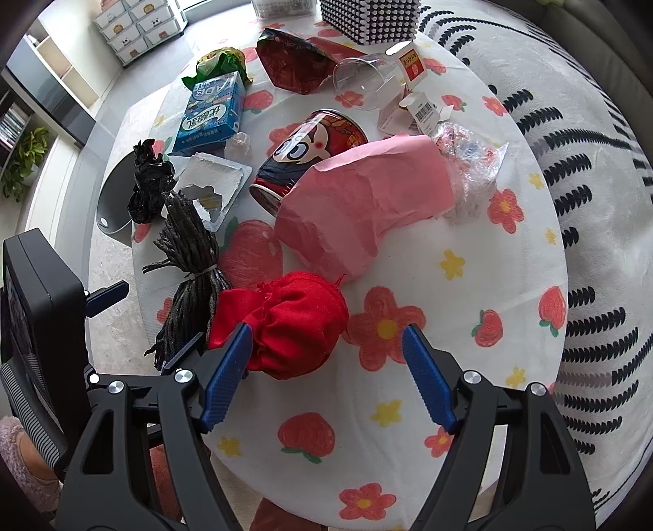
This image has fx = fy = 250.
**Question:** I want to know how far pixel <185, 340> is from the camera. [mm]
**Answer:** About 166 millimetres.

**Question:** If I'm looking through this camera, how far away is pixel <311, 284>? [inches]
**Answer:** About 5.8 inches.

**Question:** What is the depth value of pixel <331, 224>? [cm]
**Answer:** About 17.4 centimetres.

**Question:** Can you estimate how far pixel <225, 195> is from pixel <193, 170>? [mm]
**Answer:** About 53 millimetres.

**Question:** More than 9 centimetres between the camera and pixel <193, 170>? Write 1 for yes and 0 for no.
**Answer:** 1

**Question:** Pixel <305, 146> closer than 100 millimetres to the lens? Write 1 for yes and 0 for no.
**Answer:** 0

